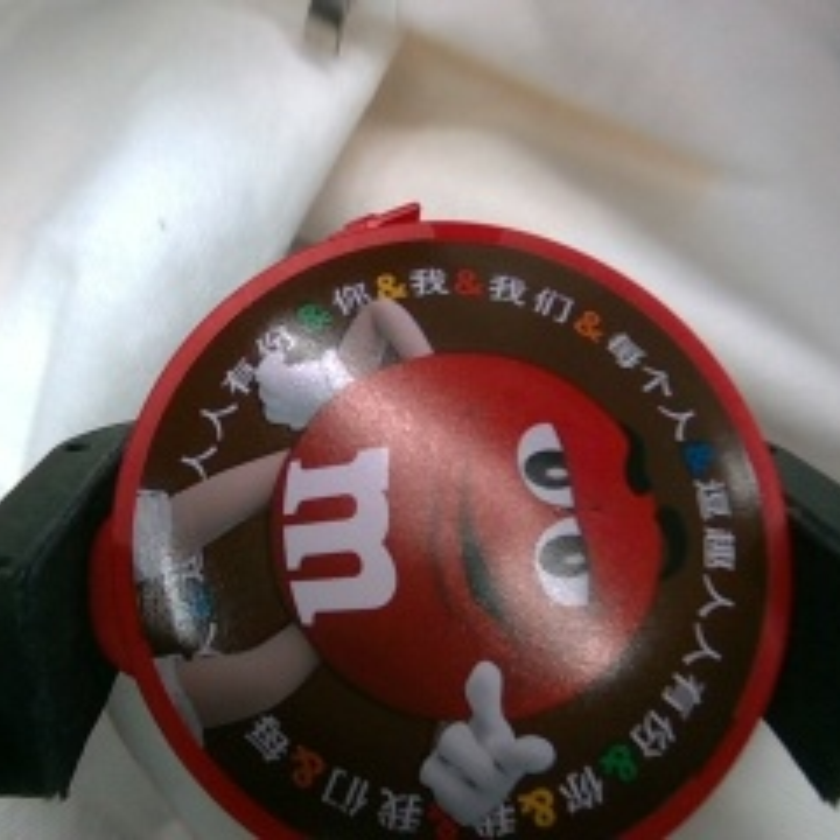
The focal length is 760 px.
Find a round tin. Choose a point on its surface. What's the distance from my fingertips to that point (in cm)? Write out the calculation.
Where the fingertips would meet: at (405, 463), depth ≈ 11.2 cm
Round tin: at (442, 551), depth ≈ 7.5 cm
Ahead = object depth - fingertip depth = 7.5 - 11.2 = -3.7 cm
Right of the fingertips ≈ 0.1 cm
Down from the fingertips ≈ 0.7 cm
Total distance = sqrt(ahead^2 + right^2 + down^2) = sqrt((-3.7)^2 + 0.1^2 + 0.7^2) = 3.8 cm
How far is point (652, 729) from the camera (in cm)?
7.1
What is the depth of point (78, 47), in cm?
15.7
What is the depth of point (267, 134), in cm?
15.2
